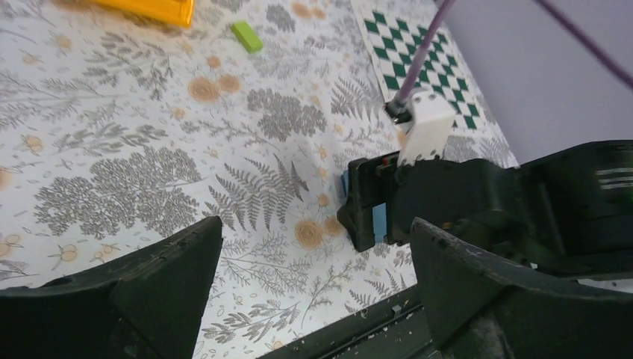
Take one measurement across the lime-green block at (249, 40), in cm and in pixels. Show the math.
True size ≈ 5.6 cm
Edges: (236, 22), (258, 51)
Size in pixels = √((258 - 236)² + (51 - 22)²) = 36 px
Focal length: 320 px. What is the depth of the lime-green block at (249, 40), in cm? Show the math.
Distance from the camera = focal length · true size / size in pixels = 320 · 5.6 / 36 = 49.8 cm
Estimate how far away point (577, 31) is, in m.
0.685
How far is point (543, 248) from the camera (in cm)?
21.1
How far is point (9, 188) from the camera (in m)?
0.290
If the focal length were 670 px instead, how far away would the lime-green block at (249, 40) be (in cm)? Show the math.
Distance from the camera = focal length · true size / size in pixels = 670 · 5.6 / 36 = 104.2 cm
